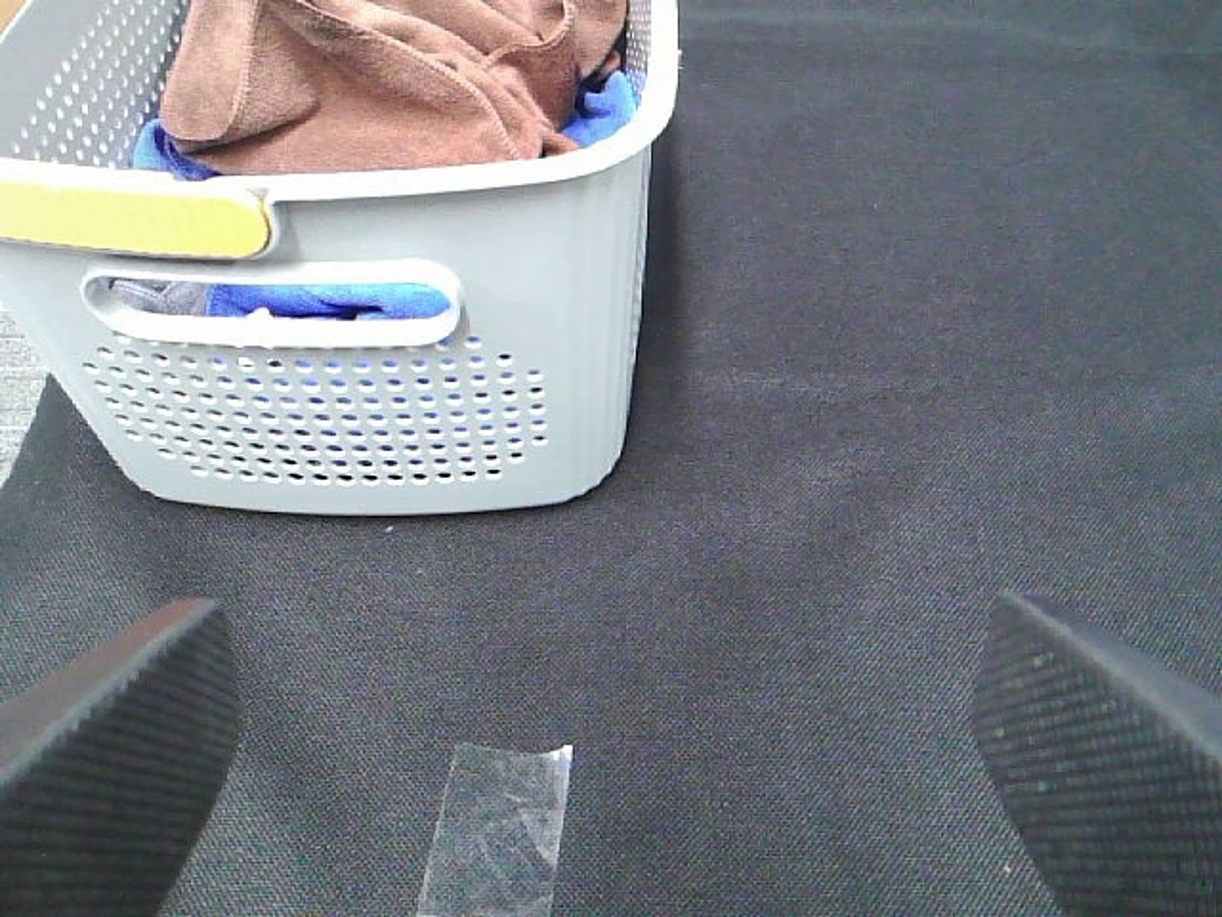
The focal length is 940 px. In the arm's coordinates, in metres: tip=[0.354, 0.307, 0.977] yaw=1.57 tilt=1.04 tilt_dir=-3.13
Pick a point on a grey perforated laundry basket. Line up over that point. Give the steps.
Grey perforated laundry basket: pixel (485, 405)
Where the gripper would land: below the image
Gap right in the image ≈ -0.045 m
Gap up in the image ≈ 0.178 m
Image right, in the arm's axes = (cos(yaw), sin(yaw)) = (cos(1.57), sin(1.57)) = (0.001, 1.000)
Image up, in the arm's axes = (-sin(yaw), cos(yaw)) = (-1.000, 0.001)
Move = gap right · image right + gap up · image up = -0.045 · (0.001, 1.000) + 0.178 · (-1.000, 0.001) = (-0.178, -0.045) m
Target = tip + move = (0.354, 0.307) + (-0.178, -0.045) = (0.176, 0.262) m
Length of the move = √((-0.178)² + (-0.045)²) = 0.184 m
Lined up before moving (within 0.02 m)? 0.184 ≥ 0.02, so no
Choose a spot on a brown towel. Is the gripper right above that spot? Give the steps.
Brown towel: pixel (281, 85)
Where the gripper would land: below the image
Gap right in the image ≈ -0.157 m
Gap up in the image ≈ 0.366 m
Image right, in the arm's axes = (cos(yaw), sin(yaw)) = (cos(1.57), sin(1.57)) = (0.001, 1.000)
Image up, in the arm's axes = (-sin(yaw), cos(yaw)) = (-1.000, 0.001)
Move = gap right · image right + gap up · image up = -0.157 · (0.001, 1.000) + 0.366 · (-1.000, 0.001) = (-0.366, -0.157) m
Target = tip + move = (0.354, 0.307) + (-0.366, -0.157) = (-0.012, 0.150) m
Length of the move = √((-0.366)² + (-0.157)²) = 0.398 m
Lined up (within 0.02 m)? 0.398 ≥ 0.02, so no
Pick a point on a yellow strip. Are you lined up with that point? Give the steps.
Yellow strip: pixel (142, 214)
Where the gripper would land: below the image
Gap right in the image ≈ -0.134 m
Gap up in the image ≈ 0.168 m
Image right, in the arm's axes = (cos(yaw), sin(yaw)) = (cos(1.57), sin(1.57)) = (0.001, 1.000)
Image up, in the arm's axes = (-sin(yaw), cos(yaw)) = (-1.000, 0.001)
Move = gap right · image right + gap up · image up = -0.134 · (0.001, 1.000) + 0.168 · (-1.000, 0.001) = (-0.168, -0.134) m
Target = tip + move = (0.354, 0.307) + (-0.168, -0.134) = (0.186, 0.173) m
Length of the move = √((-0.168)² + (-0.134)²) = 0.215 m
Lined up (within 0.02 m)? 0.215 ≥ 0.02, so no
